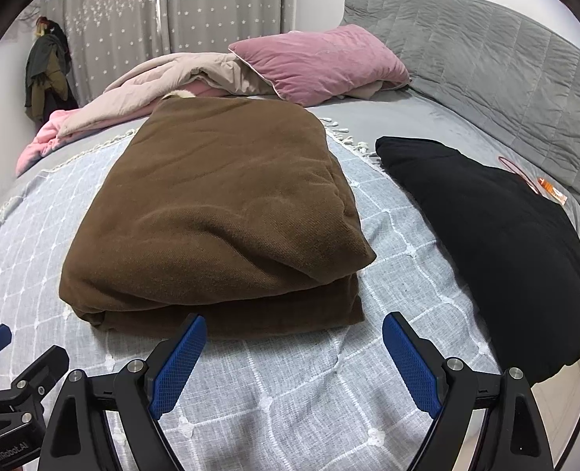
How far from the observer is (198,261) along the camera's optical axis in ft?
0.445

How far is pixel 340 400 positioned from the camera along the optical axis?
14.3 cm

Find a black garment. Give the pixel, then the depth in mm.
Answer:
(499, 247), 164 mm

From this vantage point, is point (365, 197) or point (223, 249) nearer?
point (223, 249)

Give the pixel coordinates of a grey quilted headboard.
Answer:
[491, 70]

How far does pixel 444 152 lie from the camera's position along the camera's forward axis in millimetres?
300

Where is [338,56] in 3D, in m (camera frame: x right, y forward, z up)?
(0.152, 0.614, 0.583)

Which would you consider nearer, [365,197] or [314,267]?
[314,267]

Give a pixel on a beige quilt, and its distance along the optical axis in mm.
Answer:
[168,78], 595 mm

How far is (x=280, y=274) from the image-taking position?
0.143 metres

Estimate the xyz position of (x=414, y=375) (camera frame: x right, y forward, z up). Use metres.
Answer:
(0.047, 0.071, -0.053)

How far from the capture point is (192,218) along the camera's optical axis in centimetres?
14.6

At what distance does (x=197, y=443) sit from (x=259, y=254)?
0.145 m

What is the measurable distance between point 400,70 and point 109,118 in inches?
41.92

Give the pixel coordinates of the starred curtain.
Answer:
(157, 23)

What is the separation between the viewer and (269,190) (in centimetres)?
15.9

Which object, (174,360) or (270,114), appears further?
(270,114)

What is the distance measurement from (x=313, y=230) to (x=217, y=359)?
0.122m

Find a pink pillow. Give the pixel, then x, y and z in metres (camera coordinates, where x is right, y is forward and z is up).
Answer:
(318, 63), at (0.082, 0.599, 0.529)

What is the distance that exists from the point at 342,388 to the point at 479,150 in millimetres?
753

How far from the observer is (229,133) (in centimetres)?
22.4

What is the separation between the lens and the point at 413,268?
0.754 ft
